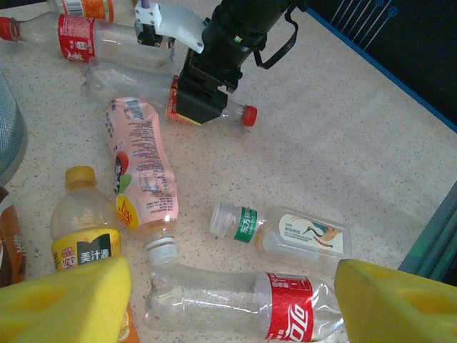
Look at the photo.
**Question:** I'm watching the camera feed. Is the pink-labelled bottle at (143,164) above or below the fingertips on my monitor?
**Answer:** In the camera image, the pink-labelled bottle at (143,164) is above the fingertips.

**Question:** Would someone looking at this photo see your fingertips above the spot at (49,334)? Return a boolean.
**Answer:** True.

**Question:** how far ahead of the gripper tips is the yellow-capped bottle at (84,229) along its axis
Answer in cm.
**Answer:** Still 13.5 centimetres.

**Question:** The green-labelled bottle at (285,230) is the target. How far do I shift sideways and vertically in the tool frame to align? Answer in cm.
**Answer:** The gripper should go 5.9 centimetres to the right and 12.4 centimetres down.

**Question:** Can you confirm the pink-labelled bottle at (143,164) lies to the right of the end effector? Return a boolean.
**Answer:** false

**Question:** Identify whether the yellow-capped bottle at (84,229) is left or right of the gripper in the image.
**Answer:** Looks like left.

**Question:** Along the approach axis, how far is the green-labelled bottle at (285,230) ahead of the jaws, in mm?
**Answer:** The green-labelled bottle at (285,230): 176 millimetres.

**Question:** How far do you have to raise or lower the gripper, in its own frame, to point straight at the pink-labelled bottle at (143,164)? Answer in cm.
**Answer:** For the arm to point straight at the pink-labelled bottle at (143,164), its up/down shift in the tool frame is 5.7 centimetres down.

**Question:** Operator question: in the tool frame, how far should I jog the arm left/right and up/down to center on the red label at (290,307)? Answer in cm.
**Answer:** The alignment correction needed for the red label at (290,307) in gripper coordinates is 5.6 centimetres to the right and 16.3 centimetres down.

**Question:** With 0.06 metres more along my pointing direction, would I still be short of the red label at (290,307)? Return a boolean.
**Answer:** true

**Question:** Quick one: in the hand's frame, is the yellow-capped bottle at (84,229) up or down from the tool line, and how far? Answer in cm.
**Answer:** The up/down offset of the yellow-capped bottle at (84,229) from the tool axis, in the gripper's frame, is 9.2 centimetres down.

